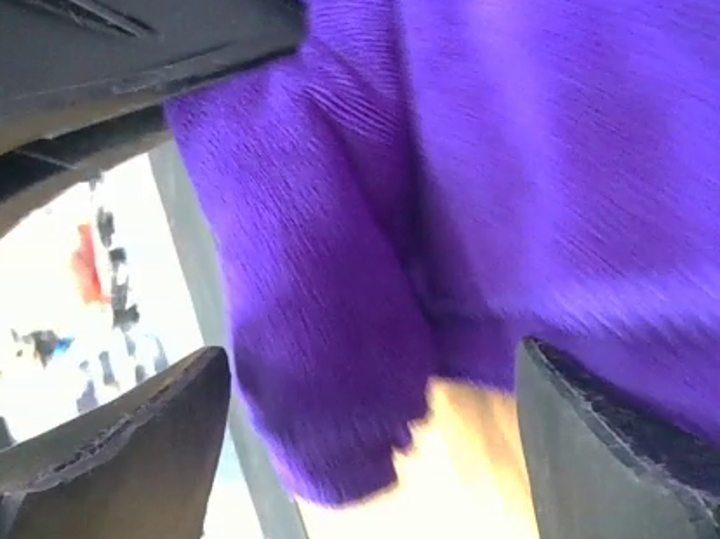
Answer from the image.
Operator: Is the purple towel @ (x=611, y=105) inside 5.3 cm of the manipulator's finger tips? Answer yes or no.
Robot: No
